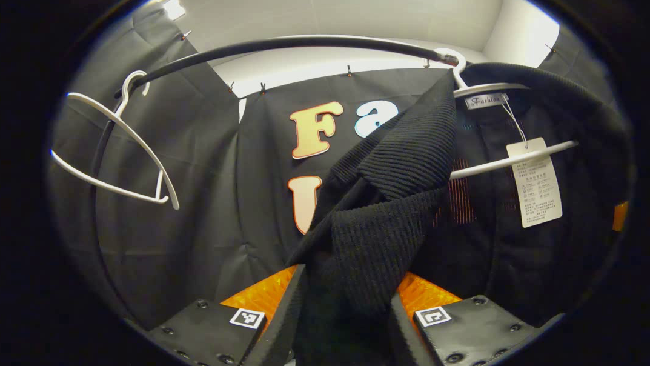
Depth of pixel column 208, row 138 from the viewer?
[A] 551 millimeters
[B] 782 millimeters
[B]
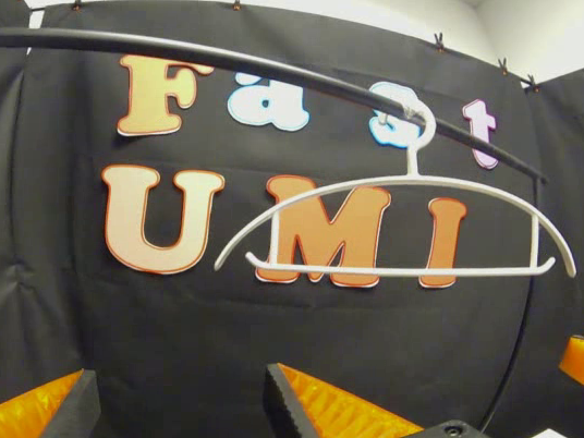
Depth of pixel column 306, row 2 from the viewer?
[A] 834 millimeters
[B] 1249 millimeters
[B]
